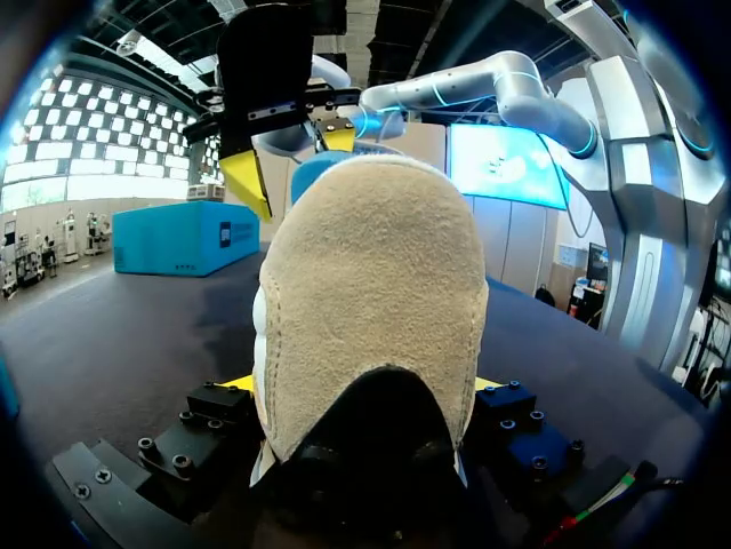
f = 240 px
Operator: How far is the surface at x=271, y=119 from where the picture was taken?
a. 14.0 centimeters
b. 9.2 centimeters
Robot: a
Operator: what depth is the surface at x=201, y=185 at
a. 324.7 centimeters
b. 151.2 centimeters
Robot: a
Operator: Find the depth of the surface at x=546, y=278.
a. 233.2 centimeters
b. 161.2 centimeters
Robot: a
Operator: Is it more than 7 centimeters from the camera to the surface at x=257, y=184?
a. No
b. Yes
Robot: b
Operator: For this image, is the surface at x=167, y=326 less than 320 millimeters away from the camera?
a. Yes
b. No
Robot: a
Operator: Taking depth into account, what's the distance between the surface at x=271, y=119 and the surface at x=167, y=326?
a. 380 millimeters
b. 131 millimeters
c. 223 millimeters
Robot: c
